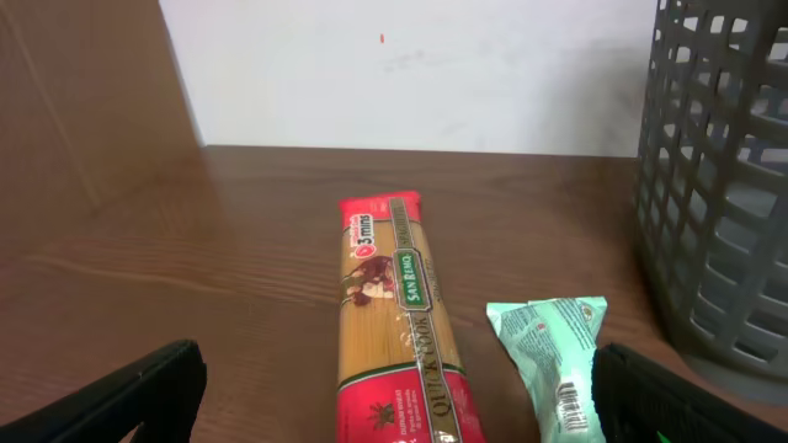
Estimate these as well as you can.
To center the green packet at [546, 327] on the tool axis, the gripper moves 9.8 cm to the right and 10.5 cm down.
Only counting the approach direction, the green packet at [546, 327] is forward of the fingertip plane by 13.3 cm.
